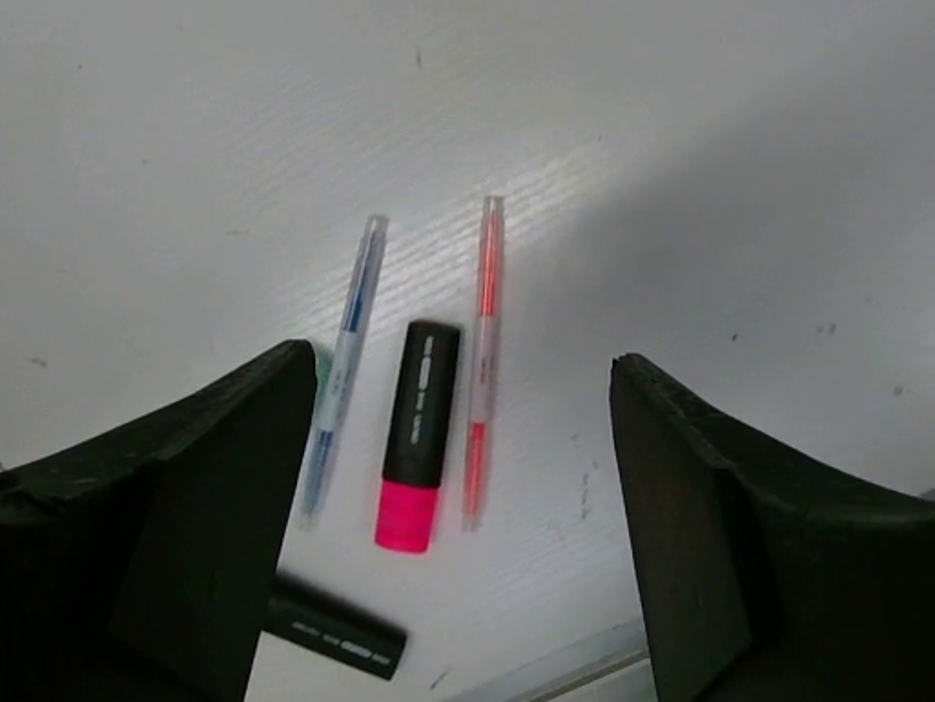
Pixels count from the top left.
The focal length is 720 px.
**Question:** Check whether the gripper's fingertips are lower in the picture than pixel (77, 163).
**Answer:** Yes.

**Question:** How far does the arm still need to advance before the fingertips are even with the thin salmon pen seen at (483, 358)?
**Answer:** 10 cm.

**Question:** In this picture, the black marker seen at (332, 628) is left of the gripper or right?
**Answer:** Left.

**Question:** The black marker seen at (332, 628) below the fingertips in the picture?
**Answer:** Yes.

